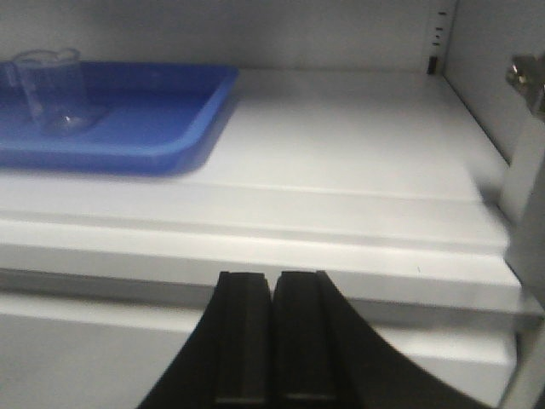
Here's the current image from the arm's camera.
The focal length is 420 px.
Operator: What is the true 3D distance from point (x=119, y=348) to point (x=438, y=319), in cm? Number only.
Robot: 20.8
Operator: Estimate depth: point (x=399, y=364). In cm, please. Number only.
Robot: 7.5
Operator: I want to know how far point (x=527, y=175) is from the camera. In cm, please. Number only.
Robot: 25.1
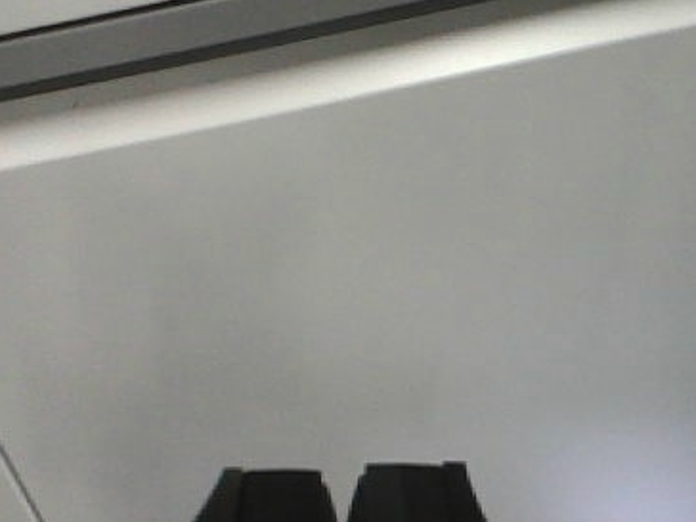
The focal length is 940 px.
Operator: What is the true 3D distance from point (x=396, y=60) to point (x=559, y=100), in cm? Number only.
Robot: 5.8
Operator: Estimate depth: point (x=559, y=100). In cm, please. Number only.
Robot: 32.9
Operator: I want to know how far point (x=532, y=314) is from the camera. In cm, please. Number only.
Robot: 38.3
